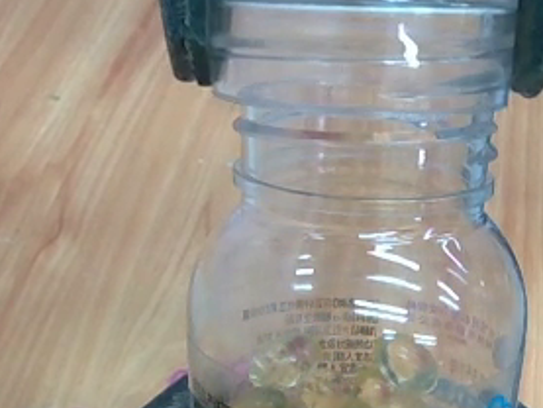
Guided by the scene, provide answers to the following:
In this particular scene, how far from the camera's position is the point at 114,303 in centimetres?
33.3

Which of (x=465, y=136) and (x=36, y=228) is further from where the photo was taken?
(x=36, y=228)

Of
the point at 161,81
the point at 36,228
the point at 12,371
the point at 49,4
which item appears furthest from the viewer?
the point at 49,4

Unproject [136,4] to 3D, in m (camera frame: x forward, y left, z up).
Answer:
(0.465, 0.076, 0.112)

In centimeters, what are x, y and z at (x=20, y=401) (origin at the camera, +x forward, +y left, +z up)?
(30.3, 9.8, -7.7)

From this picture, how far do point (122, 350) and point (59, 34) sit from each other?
20.4 centimetres

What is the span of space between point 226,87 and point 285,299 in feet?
0.089

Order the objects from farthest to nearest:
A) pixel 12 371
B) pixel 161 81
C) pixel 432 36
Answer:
pixel 161 81 > pixel 12 371 > pixel 432 36

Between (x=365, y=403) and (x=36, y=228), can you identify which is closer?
(x=365, y=403)

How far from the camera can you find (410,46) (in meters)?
0.087

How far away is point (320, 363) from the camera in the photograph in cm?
9.2

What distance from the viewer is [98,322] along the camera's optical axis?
32.7cm

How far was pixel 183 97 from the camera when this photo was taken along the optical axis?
1.369ft

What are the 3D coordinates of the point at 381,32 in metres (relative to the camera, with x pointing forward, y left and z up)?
(0.087, -0.012, 0.019)

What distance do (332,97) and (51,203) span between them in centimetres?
29.9

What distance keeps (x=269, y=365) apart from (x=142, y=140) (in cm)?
31.2

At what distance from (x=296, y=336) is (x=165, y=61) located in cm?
35.8

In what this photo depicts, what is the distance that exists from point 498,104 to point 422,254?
2.1 centimetres

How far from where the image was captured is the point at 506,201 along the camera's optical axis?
37.7 centimetres

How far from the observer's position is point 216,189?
14.80 inches

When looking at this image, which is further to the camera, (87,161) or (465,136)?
(87,161)

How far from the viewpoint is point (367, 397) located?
9.2cm

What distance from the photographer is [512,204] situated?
37.6 cm
